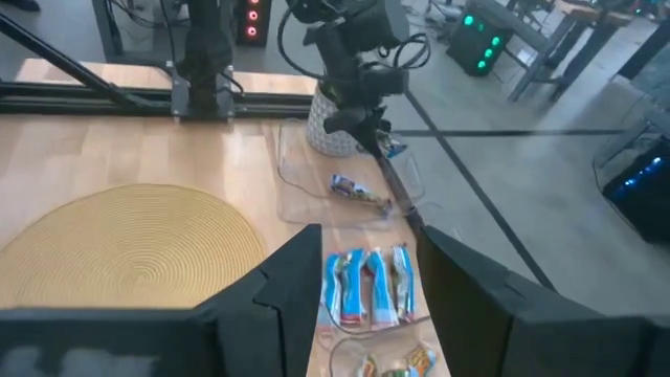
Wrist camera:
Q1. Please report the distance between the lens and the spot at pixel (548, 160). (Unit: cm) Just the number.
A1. 265.3

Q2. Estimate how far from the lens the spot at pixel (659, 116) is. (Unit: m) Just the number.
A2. 2.368

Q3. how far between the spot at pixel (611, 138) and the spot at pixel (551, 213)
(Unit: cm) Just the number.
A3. 178.2

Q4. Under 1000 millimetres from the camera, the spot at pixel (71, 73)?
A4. yes

